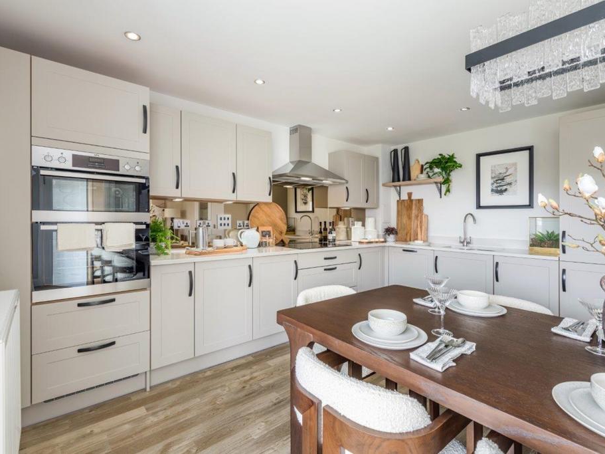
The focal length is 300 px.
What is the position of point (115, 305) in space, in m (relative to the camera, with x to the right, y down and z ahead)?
(-1.28, 0.54, 2.05)

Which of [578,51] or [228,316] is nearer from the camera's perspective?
[578,51]

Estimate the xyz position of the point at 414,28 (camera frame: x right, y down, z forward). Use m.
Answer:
(0.67, -1.19, 1.77)

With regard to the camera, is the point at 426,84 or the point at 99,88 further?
the point at 426,84

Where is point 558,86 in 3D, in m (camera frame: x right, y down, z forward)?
(1.31, -0.72, 1.50)

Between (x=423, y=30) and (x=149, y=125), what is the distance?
82.5 inches

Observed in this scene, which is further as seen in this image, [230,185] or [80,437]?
[230,185]

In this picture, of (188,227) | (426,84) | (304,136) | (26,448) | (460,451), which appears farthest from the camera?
(304,136)

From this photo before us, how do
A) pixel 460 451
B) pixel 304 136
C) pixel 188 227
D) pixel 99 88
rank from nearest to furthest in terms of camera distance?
pixel 460 451, pixel 99 88, pixel 188 227, pixel 304 136

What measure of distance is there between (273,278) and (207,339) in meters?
0.78

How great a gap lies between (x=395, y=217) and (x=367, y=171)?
2.73 ft

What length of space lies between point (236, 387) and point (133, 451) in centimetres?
75

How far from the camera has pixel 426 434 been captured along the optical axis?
770mm

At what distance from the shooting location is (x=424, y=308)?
5.02ft

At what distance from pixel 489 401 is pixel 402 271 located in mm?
3200

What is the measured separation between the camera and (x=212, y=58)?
2.11 metres

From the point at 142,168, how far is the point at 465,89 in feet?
8.99

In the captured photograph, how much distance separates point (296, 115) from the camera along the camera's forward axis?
325cm

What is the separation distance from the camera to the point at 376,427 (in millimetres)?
783

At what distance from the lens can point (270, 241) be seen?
11.3ft

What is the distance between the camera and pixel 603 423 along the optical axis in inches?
25.5

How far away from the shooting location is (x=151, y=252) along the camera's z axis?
263 cm

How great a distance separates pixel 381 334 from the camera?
1154 mm
